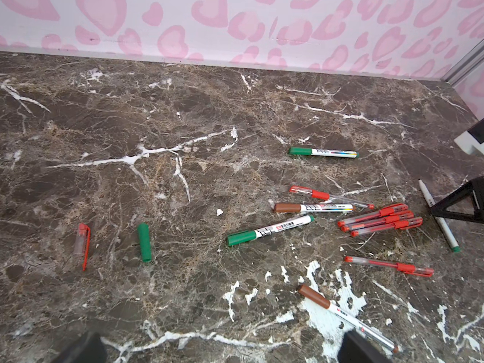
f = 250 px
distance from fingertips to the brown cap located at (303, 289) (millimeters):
257
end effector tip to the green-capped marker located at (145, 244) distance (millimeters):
220
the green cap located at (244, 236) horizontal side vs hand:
right
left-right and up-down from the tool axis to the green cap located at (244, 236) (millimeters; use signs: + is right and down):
(37, 100)
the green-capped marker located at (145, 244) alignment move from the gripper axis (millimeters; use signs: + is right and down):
(-84, 88)
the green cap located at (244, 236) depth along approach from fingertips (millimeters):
216
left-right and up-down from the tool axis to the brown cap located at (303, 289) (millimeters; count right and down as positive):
(112, 150)
